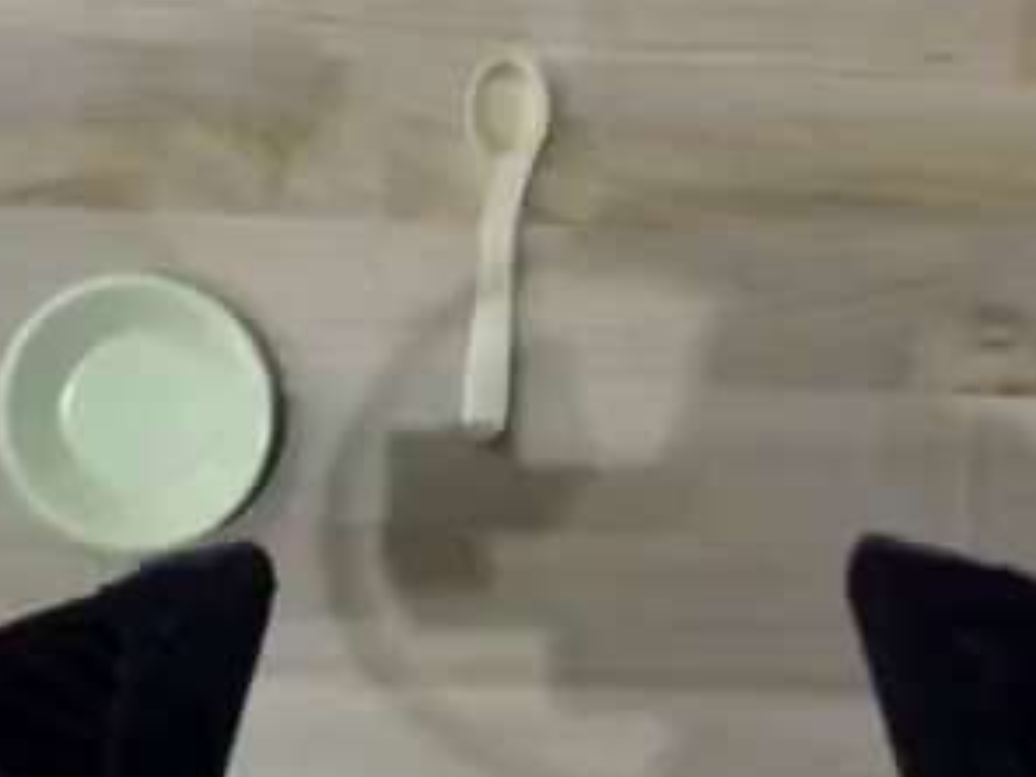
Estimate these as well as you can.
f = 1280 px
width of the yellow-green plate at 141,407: 8.1 cm
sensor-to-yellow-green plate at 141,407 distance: 37.3 cm
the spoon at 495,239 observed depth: 37.0 cm
